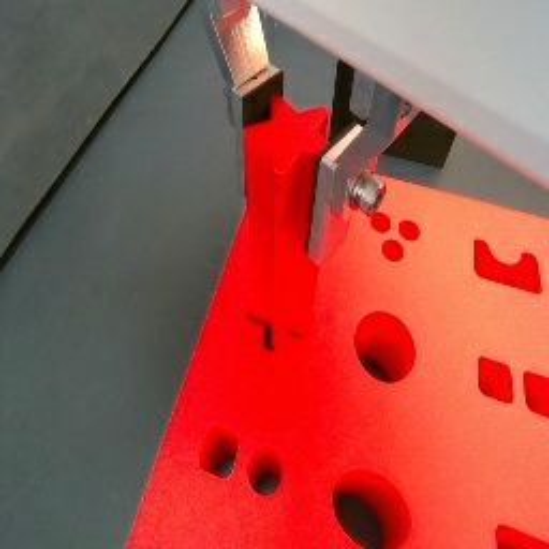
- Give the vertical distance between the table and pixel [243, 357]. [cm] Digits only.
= 4.9
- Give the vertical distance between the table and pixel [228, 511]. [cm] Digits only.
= 5.0
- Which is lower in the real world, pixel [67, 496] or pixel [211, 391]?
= pixel [67, 496]
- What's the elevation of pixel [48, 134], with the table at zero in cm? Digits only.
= 2.6
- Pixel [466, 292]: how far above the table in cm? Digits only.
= 4.9
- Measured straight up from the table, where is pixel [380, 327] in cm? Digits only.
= 3.9
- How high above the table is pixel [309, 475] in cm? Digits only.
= 4.9
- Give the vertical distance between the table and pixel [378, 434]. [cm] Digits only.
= 4.9
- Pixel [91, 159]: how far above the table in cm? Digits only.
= 0.0
